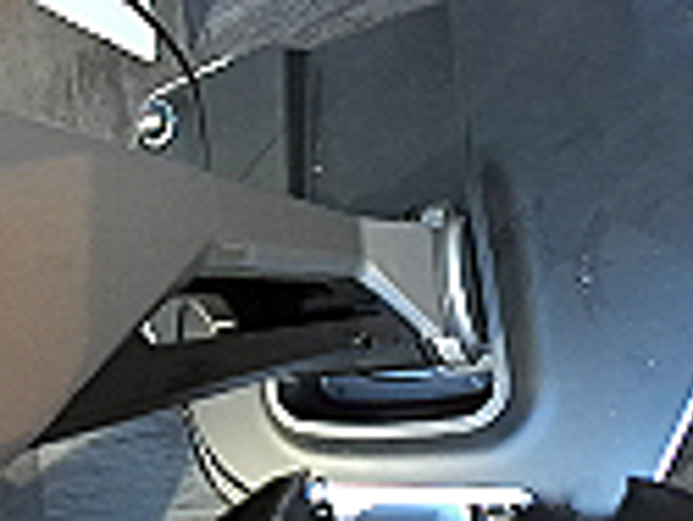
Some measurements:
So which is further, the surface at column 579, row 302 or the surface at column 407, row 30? surface at column 407, row 30
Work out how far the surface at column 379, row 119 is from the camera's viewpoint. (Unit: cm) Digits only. 51.4
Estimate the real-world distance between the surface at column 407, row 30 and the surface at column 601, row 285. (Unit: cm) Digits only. 34.7
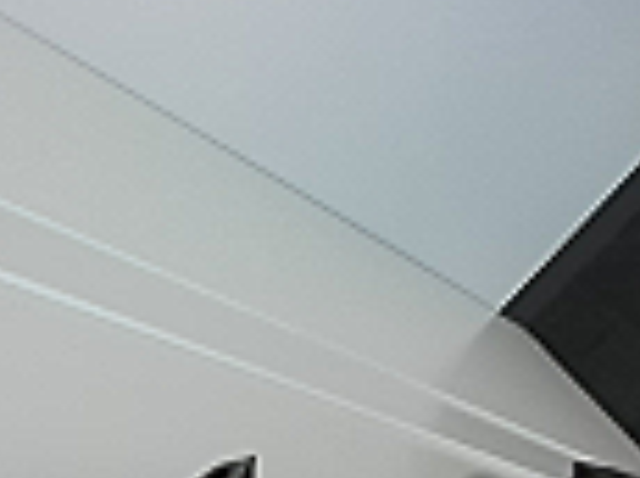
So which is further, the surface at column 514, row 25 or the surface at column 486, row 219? surface at column 486, row 219
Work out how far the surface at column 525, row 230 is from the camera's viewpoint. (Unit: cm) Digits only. 103.2
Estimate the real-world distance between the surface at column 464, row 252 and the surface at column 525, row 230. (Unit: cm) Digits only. 14.0
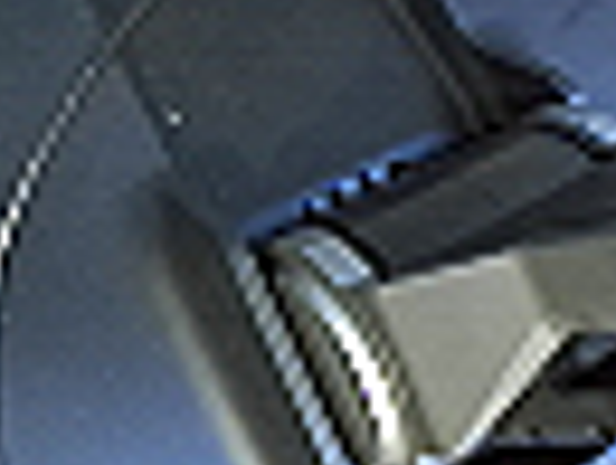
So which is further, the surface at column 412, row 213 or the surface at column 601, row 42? surface at column 601, row 42
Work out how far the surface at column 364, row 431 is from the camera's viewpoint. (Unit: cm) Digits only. 37.0
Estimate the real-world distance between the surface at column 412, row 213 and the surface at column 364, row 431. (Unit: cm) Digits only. 9.7
